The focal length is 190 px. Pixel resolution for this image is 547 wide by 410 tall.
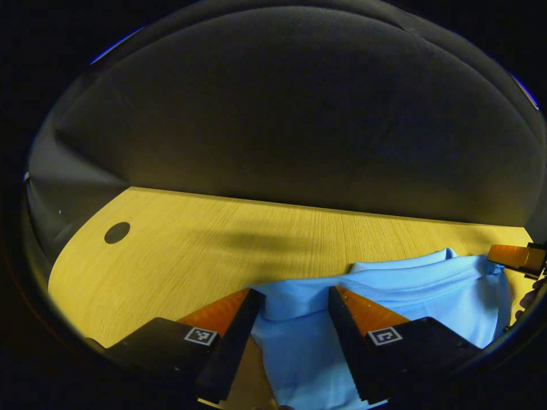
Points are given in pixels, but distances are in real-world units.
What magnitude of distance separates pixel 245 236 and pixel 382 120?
0.21m

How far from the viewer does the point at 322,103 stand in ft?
0.45

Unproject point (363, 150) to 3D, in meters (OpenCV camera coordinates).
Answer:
(0.095, -0.068, 0.169)

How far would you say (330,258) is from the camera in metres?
0.19

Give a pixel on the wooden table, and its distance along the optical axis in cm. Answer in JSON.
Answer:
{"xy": [170, 255], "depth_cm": 19.4}

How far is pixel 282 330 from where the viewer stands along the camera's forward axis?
11.5cm

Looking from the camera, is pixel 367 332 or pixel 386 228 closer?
pixel 367 332

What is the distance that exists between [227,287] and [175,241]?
105 mm

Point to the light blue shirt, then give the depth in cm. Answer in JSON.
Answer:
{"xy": [386, 296], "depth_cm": 12.9}

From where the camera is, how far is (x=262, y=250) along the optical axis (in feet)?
0.68

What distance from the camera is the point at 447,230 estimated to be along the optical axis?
8.01 inches

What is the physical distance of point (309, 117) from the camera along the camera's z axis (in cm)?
15.3

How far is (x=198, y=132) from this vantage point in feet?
0.61

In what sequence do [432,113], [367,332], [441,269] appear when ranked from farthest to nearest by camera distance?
[441,269] → [432,113] → [367,332]

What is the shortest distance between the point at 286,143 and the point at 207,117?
94mm

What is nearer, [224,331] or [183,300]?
[224,331]

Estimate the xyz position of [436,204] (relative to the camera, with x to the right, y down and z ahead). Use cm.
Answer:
(25.3, -0.3, 20.1)

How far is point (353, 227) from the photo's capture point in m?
0.23

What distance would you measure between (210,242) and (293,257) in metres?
0.10
